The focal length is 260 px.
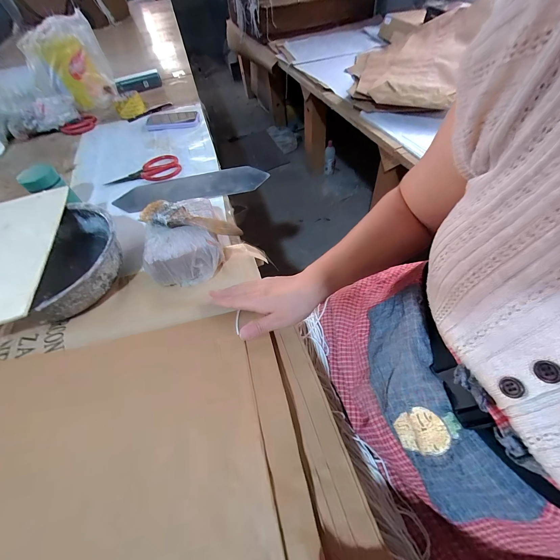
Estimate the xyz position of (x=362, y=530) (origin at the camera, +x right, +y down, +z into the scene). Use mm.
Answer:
(78, 237, 244)

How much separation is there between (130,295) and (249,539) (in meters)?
0.36

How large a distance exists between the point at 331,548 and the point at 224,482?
0.363ft

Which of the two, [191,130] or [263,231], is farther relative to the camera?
[263,231]

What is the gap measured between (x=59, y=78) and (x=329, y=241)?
1.20 meters

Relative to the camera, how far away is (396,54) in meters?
1.10

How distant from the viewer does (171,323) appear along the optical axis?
14.49 inches

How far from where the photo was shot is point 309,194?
5.570 ft

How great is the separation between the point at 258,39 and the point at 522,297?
6.900ft

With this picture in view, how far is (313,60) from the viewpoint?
1382mm

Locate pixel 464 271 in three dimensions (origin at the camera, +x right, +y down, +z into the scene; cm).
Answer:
(14.0, -0.7, 19.5)

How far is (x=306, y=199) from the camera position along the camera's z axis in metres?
1.70

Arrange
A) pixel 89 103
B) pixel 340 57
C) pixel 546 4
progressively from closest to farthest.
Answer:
1. pixel 546 4
2. pixel 89 103
3. pixel 340 57

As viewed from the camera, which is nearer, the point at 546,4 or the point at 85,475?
the point at 546,4

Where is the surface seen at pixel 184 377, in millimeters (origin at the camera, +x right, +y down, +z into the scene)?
(-114, 116, 305)

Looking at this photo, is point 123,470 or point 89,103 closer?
point 123,470

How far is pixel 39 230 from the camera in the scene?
16.40 inches

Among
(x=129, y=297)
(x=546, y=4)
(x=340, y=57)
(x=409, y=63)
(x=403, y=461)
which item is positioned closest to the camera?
(x=546, y=4)

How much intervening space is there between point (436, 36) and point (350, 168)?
64.6cm

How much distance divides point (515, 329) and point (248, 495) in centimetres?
25.3

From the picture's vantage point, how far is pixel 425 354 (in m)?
0.27

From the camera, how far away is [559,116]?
0.484ft

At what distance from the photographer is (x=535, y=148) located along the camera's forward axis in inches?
6.27
